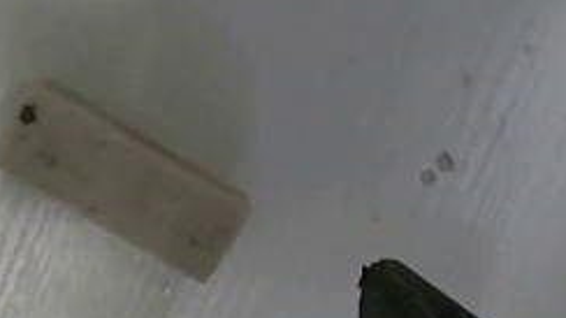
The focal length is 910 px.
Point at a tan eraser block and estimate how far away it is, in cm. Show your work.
Pixel: (63, 145)
Endpoints: (9, 116), (230, 240)
Span in the image = √((230 − 9)² + (240 − 116)²) = 253 px
Actual span ≈ 5.3 cm
Distance from the camera = focal length × actual span ÷ span in the image = 910 × 5.3 ÷ 253 = 19.1 cm
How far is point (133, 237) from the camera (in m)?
0.196
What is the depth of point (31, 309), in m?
0.211
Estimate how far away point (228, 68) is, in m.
0.196
